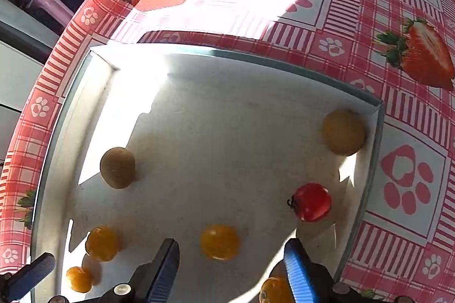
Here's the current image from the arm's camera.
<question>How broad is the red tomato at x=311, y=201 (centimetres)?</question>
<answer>About 2.1 cm.</answer>
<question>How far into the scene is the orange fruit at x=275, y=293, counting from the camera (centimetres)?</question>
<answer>About 11.8 cm.</answer>
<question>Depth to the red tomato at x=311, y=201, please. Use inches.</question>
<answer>About 4.6 in.</answer>
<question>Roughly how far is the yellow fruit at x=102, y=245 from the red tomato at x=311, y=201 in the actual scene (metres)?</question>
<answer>About 0.134 m.</answer>
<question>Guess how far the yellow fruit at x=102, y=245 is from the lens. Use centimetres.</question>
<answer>About 13.7 cm.</answer>
